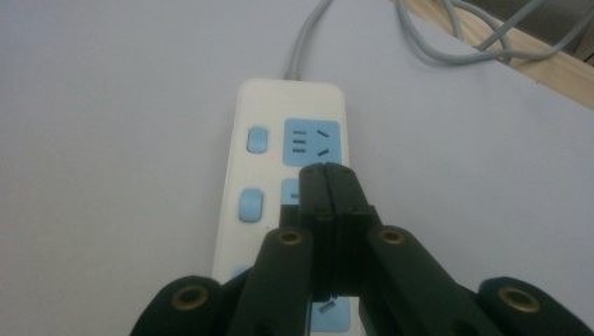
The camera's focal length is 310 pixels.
Q: If this photo were flipped upside down, would the small blue switch located at <252, 195> appear above the white power strip located at <289, 128>?
A: Yes.
Q: Scanning the photo from top to bottom, which of the white power strip located at <289, 128> or the small blue switch located at <252, 195> would you reach last?
A: The small blue switch.
